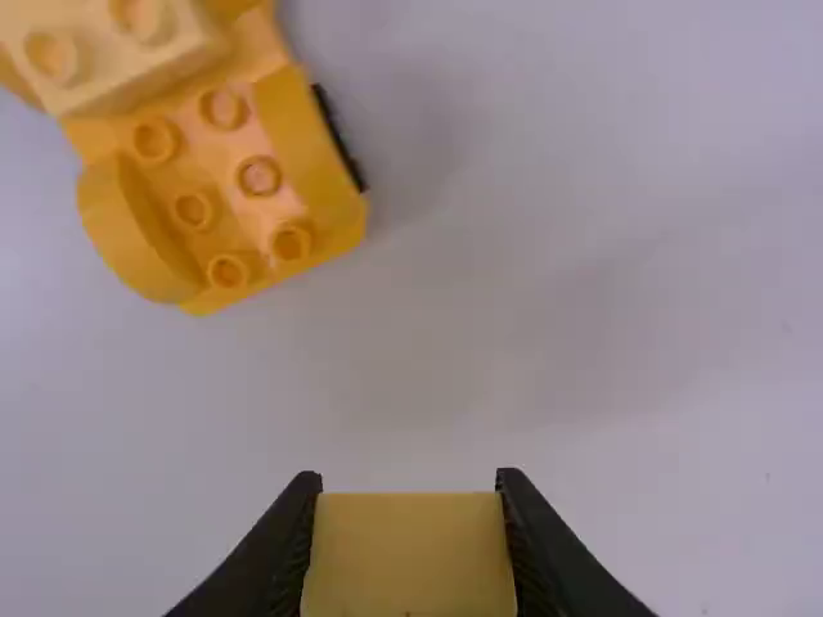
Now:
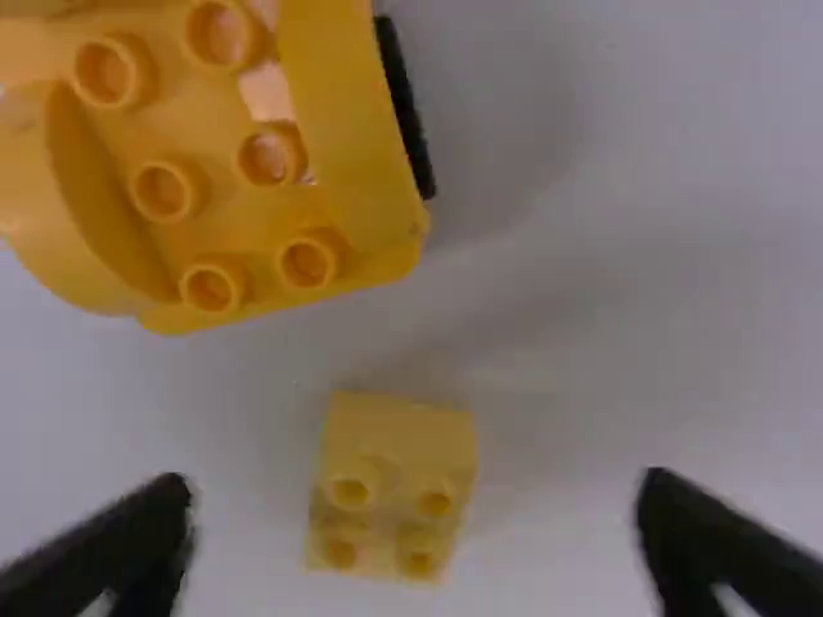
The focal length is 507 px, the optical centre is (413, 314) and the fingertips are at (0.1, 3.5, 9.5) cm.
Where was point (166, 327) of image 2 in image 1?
[201, 306]
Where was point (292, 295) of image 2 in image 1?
[283, 268]
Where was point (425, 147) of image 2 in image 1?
[358, 159]
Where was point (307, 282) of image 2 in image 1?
[292, 256]
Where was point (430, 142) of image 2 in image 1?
[361, 157]
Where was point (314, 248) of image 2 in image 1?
[293, 234]
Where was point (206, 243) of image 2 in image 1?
[221, 241]
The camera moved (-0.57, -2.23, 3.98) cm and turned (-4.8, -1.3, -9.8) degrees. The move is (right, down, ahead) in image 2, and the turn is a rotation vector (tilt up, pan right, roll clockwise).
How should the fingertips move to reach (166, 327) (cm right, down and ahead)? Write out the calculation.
Match in image 1: (201, 306)
Lens distortion: small
With the camera's turn undone = (201, 306) rotated by (4.8, 1.3, 9.8) degrees = (221, 229)
Disparity in y = 229 - 327 = -98 px
Pixels from centre = 229 - 314 = -85 px
Depth = (focal length * move down - pixels from centre * move ahead) / disparity = (507 * (-2.23) - (-85) * 3.98) / (-98) = (-1130.61 - (-338.3)) / (-98) = -792.31 / (-98) = 8.1 cm
Right of the camera = (x - centre x) * depth / focal length = (166 - 413) * 8.1 / 507 = -3.9 cm
Down from the camera = (y - centre y) * depth / focal length = (327 - 314) * 8.1 / 507 = 0.2 cm
Offset = (right, down, depth) - fingertips = (-3.9, 0.2, 8.1) - (0.1, 3.5, 9.5) = (-4.0, -3.3, -1.4) cm
Is that point where the fingertips would close? no
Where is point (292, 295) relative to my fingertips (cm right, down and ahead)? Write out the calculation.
Match in image 1: (283, 268)
Lens distortion: small
With the camera's turn undone = (283, 268) rotated by (4.8, 1.3, 9.8) degrees = (307, 205)
Disparity in y = 205 - 295 = -90 px
Pixels from centre = 205 - 314 = -109 px
Depth = (focal length * move down - pixels from centre * move ahead) / disparity = (507 * (-2.23) - (-109) * 3.98) / (-90) = (-1130.61 - (-433.82)) / (-90) = -696.79 / (-90) = 7.7 cm
Right of the camera = (x - centre x) * depth / focal length = (292 - 413) * 7.7 / 507 = -1.8 cm
Down from the camera = (y - centre y) * depth / focal length = (295 - 314) * 7.7 / 507 = -0.3 cm
Offset = (right, down, depth) - fingertips = (-1.8, -0.3, 7.7) - (0.1, 3.5, 9.5) = (-1.9, -3.8, -1.8) cm
Is that point where the fingertips would close? no
